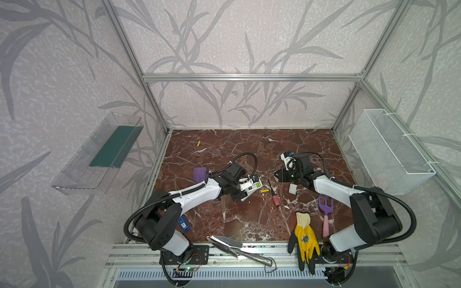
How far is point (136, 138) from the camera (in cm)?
76.1
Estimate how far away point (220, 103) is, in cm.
112.8
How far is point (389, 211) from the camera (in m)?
0.465
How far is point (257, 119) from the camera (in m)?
1.237
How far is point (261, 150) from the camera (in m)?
1.128
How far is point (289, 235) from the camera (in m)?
0.809
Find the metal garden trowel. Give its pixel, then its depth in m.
(235, 248), 0.783 m
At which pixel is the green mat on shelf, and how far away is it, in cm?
(119, 146), 66.4 cm
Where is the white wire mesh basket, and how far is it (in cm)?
(393, 162), 65.2 cm
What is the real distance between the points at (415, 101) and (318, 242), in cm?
69.5
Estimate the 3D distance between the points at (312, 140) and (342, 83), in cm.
38.4
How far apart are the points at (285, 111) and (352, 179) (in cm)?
57.1
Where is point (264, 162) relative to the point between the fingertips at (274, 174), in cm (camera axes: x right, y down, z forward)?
-3.2, -4.8, 14.6
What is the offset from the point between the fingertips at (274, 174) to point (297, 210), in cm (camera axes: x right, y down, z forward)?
10.7, 17.5, -4.0
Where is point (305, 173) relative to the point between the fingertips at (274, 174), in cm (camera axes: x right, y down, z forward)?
9.2, -3.6, -19.3
